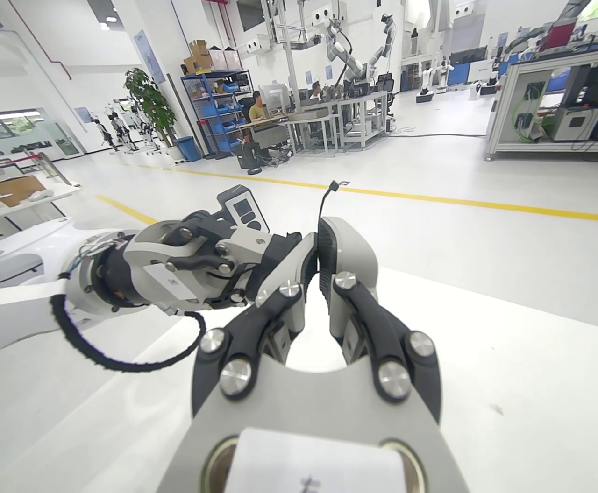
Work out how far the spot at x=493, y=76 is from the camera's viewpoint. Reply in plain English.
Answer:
4.7 m or so.
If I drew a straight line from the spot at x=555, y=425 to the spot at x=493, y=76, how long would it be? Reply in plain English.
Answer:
Roughly 6.9 m.
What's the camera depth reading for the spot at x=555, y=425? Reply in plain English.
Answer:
The spot at x=555, y=425 sits about 0.2 m away.
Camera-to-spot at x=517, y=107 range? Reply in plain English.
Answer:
The spot at x=517, y=107 sits about 2.2 m away.
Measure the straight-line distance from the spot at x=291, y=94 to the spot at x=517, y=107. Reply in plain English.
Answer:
They're about 3.3 m apart.
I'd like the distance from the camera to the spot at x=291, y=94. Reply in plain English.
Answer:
Roughly 3.9 m from the viewpoint.
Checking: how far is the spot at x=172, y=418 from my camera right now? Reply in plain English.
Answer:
Maybe 0.3 m.
